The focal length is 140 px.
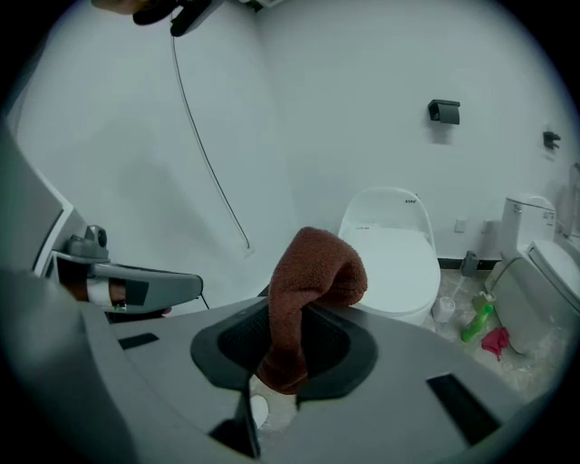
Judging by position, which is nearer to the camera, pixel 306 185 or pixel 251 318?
pixel 251 318

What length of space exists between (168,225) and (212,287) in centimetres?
34.4

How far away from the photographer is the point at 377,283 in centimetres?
31.6

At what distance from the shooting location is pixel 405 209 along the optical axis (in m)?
0.51

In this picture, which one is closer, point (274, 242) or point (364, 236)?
point (364, 236)

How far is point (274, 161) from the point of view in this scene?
2.957 ft

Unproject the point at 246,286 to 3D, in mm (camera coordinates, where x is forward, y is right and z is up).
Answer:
(745, -254, -328)

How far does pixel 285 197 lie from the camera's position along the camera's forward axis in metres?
1.04

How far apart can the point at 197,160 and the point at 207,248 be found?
385 millimetres

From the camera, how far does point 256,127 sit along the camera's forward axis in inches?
28.81

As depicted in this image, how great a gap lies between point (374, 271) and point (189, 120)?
0.90 meters

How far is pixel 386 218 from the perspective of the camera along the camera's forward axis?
0.56 m

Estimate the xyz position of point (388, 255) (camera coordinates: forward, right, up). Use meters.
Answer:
(0.393, 0.324, -0.081)

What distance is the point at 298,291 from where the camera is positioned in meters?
0.08

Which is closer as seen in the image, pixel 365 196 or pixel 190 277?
pixel 190 277

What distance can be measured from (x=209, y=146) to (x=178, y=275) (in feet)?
2.10

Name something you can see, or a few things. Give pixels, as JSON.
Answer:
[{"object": "black wall fitting", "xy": [444, 111]}]

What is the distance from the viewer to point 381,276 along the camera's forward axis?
1.083ft
